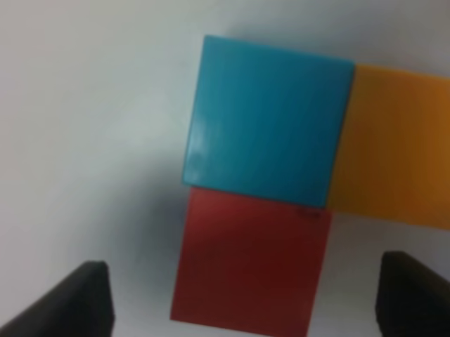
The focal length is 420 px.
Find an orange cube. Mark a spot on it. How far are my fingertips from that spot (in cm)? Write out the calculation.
Where the fingertips would meet: pixel (240, 279), depth: about 12.0 cm
Orange cube: pixel (401, 147), depth: about 12.0 cm
Forward = object depth - fingertip depth = 12.0 - 12.0 = 0.0 cm
Right of the fingertips: about 4.5 cm
Down from the fingertips: about -3.7 cm
Total distance = sqrt(forward^2 + right^2 + down^2) = sqrt(0.0^2 + 4.5^2 + (-3.7)^2) = 5.8 cm
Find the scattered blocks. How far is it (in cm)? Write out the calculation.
Pixel: (271, 204)
Edge pixels: (181, 253), (319, 276)
Size in pixels = sqrt((319 - 181)^2 + (276 - 253)^2) = 140 px
Physical size: about 4.0 cm
Distance from the camera = focal length * physical size / size in pixels = 420 * 4.0 / 140 = 12.0 cm
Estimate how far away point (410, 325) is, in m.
0.101
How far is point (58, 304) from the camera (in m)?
0.092
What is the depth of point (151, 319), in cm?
16.9
